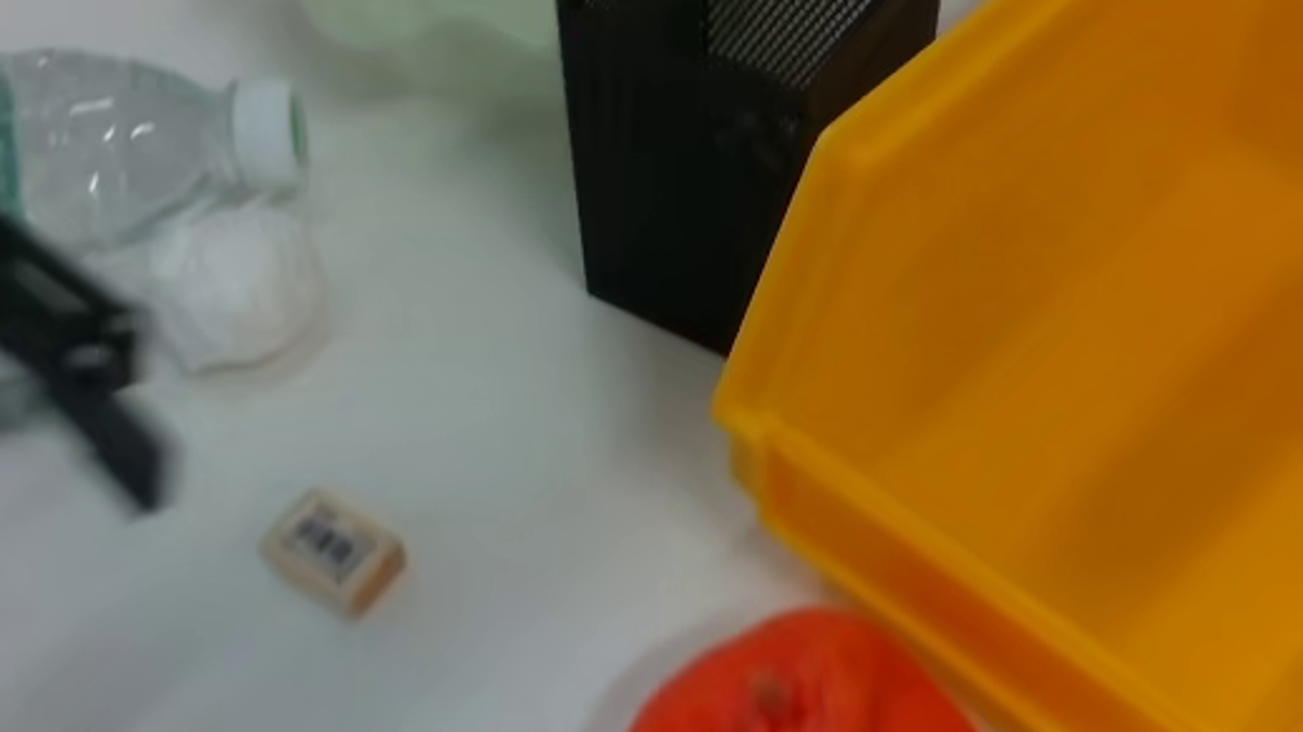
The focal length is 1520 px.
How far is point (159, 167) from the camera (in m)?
0.467
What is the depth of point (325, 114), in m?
0.522
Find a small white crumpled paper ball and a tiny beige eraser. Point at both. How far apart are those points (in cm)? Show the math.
Small white crumpled paper ball: at (240, 288), depth ~ 43.0 cm
Tiny beige eraser: at (335, 549), depth ~ 40.4 cm
Gap in the image plane ~ 7.8 cm
Depth gap = 43.0 - 40.4 = 2.6 cm
Straight-line distance = sqrt(gap in the image plane**2 + depth gap**2) = sqrt(7.8**2 + 2.6**2) = 8.2 cm
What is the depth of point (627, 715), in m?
0.379
